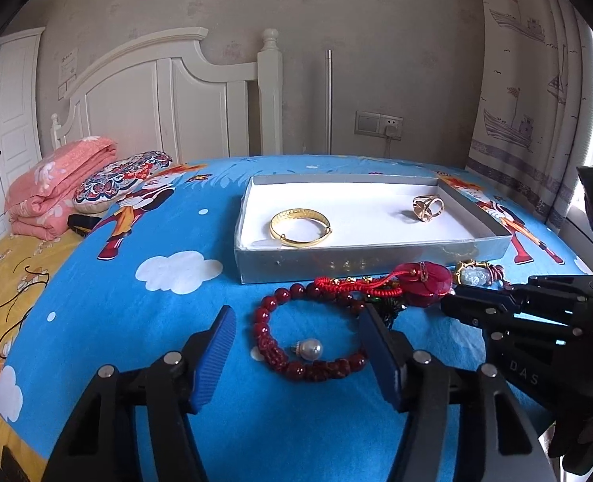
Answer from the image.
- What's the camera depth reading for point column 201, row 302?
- Roughly 17.4 centimeters from the viewpoint.
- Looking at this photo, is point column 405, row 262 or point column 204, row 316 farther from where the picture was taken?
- It's point column 405, row 262.
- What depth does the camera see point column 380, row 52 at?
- Close to 63.9 centimeters.
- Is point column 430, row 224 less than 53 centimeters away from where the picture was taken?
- yep
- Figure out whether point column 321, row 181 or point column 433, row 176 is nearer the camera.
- The closer one is point column 321, row 181.
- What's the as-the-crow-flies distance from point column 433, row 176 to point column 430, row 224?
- They're about 26.6 centimeters apart.
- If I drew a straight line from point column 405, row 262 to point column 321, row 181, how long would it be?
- Around 17.6 centimeters.
